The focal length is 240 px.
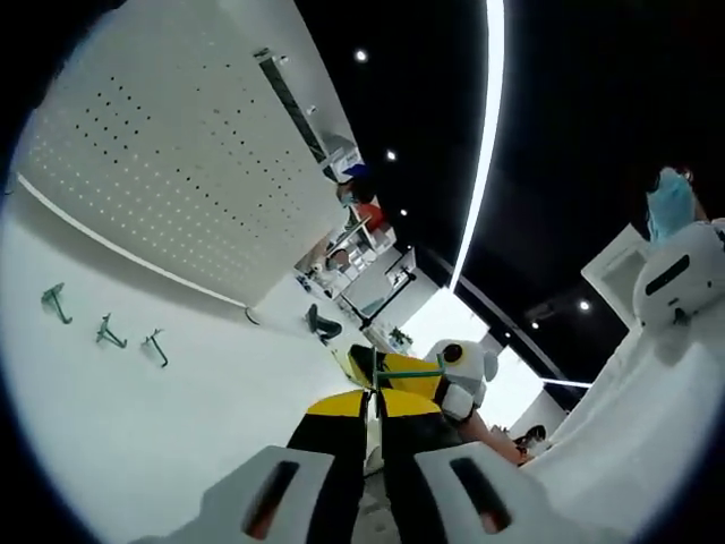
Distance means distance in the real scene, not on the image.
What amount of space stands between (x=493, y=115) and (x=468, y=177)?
5.049 feet

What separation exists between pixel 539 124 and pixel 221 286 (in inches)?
97.45

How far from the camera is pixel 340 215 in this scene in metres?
0.608

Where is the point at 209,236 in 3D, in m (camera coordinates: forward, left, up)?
(0.374, 0.300, 0.078)

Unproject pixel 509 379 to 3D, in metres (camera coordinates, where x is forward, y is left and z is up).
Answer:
(4.652, -3.378, -2.431)

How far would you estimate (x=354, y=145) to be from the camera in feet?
9.193

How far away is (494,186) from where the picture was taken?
2531 mm

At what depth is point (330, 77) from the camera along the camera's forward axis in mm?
2315

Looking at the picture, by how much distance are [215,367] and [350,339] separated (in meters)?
1.152

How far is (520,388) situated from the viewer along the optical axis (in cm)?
446.9

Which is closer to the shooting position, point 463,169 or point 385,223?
point 463,169

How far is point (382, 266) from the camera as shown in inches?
231.63

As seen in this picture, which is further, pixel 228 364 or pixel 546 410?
pixel 546 410

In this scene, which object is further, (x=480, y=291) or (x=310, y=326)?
(x=480, y=291)

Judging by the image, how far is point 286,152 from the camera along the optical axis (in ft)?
1.233

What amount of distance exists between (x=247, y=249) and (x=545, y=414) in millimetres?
6780

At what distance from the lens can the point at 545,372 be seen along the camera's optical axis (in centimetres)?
425.3

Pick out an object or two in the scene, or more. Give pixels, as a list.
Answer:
- thin green hook [410, 374]
- large white machine [668, 285]
- white perforated mounting plate [160, 170]
- white table [137, 443]
